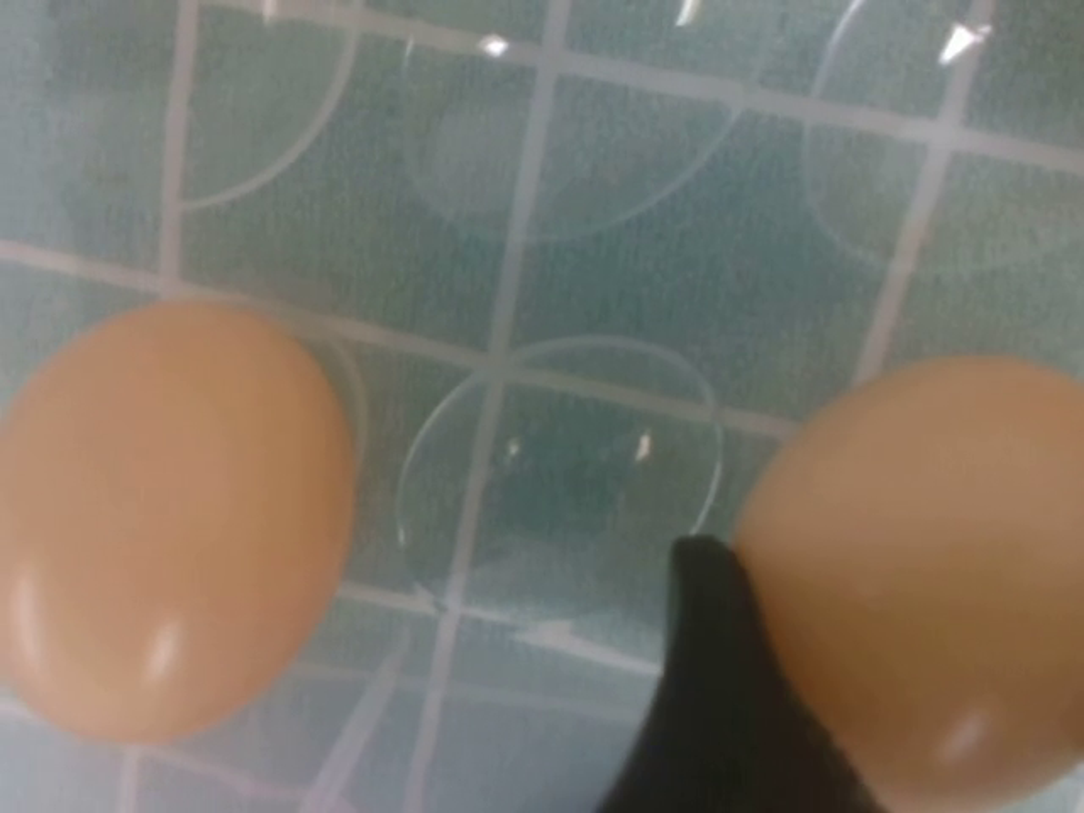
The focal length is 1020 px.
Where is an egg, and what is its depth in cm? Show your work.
Location: (178, 456)
Opposite edges: (177, 304), (177, 735)
Size in the image = 735 - 304 = 431 px
Physical size ≈ 5.1 cm
Depth = focal length · physical size / size in the image = 1020 · 5.1 / 431 = 12.1 cm
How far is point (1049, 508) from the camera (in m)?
0.10
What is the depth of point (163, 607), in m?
0.11
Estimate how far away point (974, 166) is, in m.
0.12
